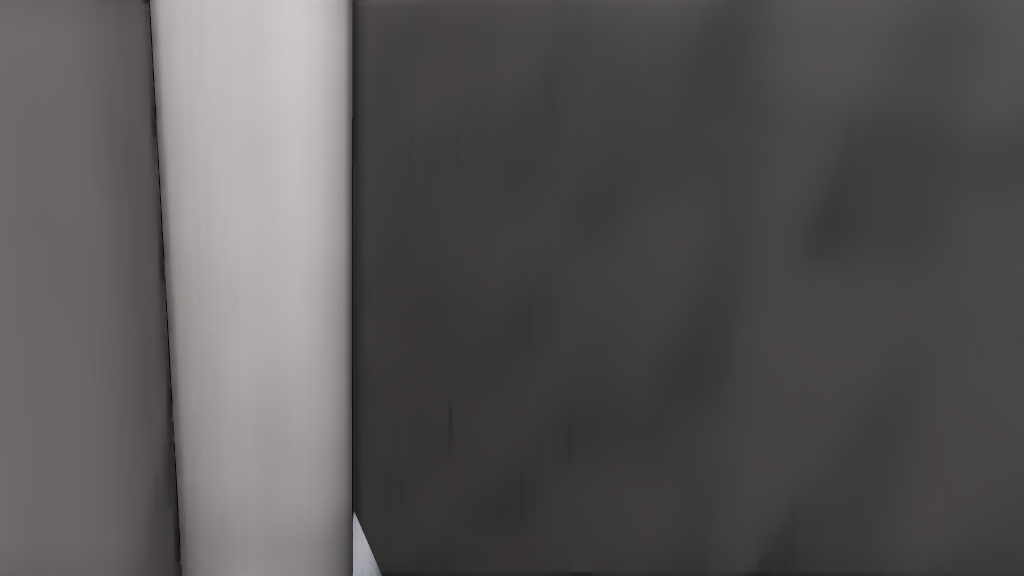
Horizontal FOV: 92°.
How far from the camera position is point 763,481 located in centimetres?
9.2

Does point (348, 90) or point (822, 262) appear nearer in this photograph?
point (822, 262)

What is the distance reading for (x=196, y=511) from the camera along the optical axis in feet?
1.16

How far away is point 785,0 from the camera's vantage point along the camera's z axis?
3.37 inches

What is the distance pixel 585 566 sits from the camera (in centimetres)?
14.0

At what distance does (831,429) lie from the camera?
0.08 metres

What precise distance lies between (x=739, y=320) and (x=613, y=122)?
0.06 meters

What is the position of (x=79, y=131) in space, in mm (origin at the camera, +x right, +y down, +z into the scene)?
(-123, -44, 140)

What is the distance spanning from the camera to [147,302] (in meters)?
0.25

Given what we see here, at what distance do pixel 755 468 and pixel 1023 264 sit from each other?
0.171 feet

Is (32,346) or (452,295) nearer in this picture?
(32,346)

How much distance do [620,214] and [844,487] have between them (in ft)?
0.23

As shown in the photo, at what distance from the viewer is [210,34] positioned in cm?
31.7

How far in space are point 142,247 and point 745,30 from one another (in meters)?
0.27

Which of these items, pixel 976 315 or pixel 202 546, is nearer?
pixel 976 315

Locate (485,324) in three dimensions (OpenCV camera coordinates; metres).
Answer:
(-0.010, 0.014, 0.189)

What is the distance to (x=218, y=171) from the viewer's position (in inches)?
13.00

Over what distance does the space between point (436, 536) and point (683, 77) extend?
22.9 centimetres

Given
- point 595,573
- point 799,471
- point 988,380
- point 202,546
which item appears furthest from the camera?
point 202,546

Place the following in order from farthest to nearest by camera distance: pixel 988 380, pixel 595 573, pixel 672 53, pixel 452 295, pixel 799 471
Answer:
pixel 452 295
pixel 595 573
pixel 672 53
pixel 799 471
pixel 988 380

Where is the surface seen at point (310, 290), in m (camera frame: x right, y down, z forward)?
(-0.151, 0.002, 0.370)

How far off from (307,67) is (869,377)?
1.234 ft

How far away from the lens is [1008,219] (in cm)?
6.2
